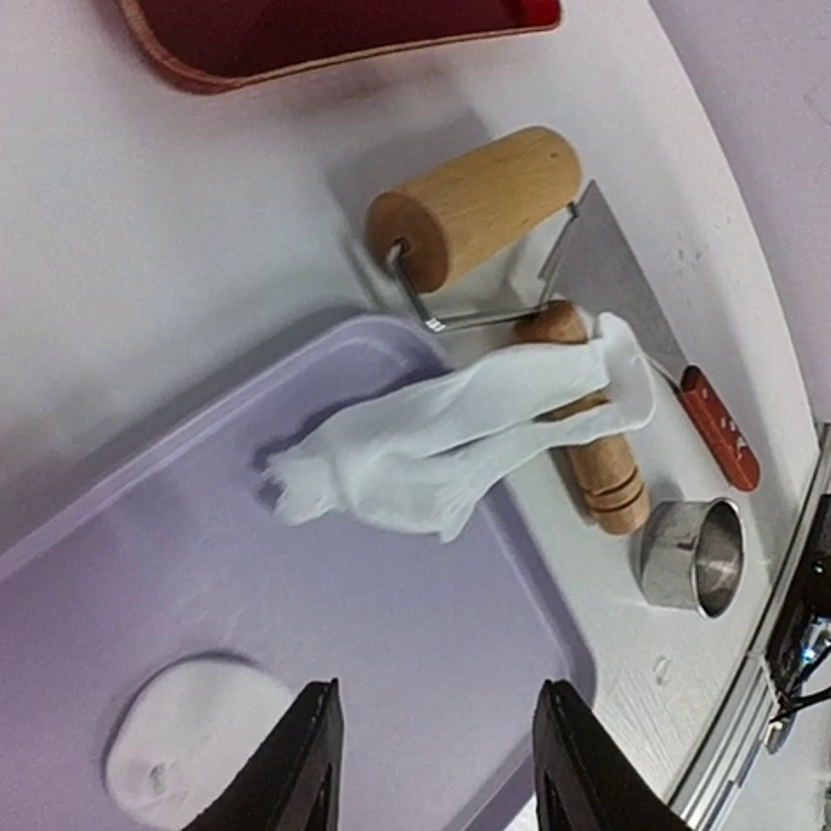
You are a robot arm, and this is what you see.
<question>Should the photographer's focus distance for the round white dumpling wrapper be set farther or nearer compared with that for the metal scraper?</question>
<answer>nearer</answer>
<question>If I poke the right side of the wooden roller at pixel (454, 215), as seen in the image, does it move closer to the metal scraper?</question>
<answer>no</answer>
<question>Relative to the purple board at pixel (171, 564), is steering to the right a move away from or toward it?</question>
<answer>away from</answer>
<question>Pushing the round white dumpling wrapper over toward the wooden roller: right or left, camera view?</question>
<answer>right</answer>
<question>Scanning the camera image from right to left, does the metal scraper show up earlier than the gripper?</question>
<answer>yes</answer>
<question>Which of the gripper's sides, left or right, faces away from the round white dumpling wrapper from the wrist camera's view?</question>
<answer>right</answer>
